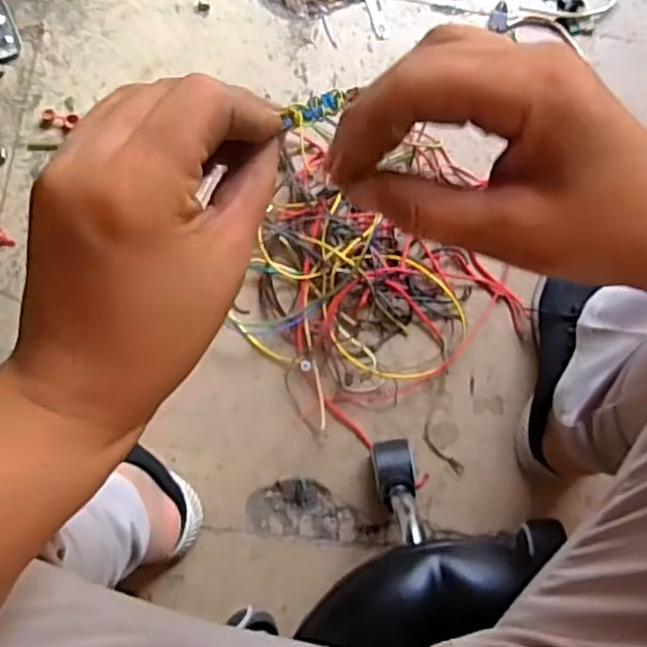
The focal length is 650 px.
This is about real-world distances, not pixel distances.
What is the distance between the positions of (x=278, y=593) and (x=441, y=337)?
306 millimetres

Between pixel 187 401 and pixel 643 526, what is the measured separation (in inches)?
17.90

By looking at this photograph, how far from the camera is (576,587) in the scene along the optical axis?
419 mm

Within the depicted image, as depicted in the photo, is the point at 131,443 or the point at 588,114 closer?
the point at 588,114

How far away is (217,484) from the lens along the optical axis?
702mm

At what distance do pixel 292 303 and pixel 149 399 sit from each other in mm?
469

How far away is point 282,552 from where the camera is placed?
0.712 metres

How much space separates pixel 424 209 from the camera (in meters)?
0.210

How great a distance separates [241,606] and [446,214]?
0.601 meters

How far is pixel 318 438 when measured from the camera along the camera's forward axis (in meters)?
0.689

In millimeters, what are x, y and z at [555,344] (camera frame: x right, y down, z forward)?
(238, 18, 657)

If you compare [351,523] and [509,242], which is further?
[351,523]

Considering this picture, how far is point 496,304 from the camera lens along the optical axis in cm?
70.1

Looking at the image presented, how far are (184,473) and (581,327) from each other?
1.378ft

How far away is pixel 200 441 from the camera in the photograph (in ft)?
2.304

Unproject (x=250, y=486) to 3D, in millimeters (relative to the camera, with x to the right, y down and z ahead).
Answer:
(-71, 159, 703)

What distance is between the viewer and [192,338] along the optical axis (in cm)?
22.6

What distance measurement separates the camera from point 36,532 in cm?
21.8

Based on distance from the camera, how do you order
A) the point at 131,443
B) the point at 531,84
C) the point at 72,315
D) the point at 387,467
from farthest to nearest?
the point at 387,467
the point at 131,443
the point at 72,315
the point at 531,84

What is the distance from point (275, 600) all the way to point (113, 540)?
267mm

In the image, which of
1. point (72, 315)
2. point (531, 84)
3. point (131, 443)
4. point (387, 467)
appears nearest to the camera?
point (531, 84)

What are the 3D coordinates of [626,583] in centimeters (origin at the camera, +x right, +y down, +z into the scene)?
(17.7, 14.6, 39.2)

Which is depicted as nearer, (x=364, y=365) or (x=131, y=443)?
(x=131, y=443)
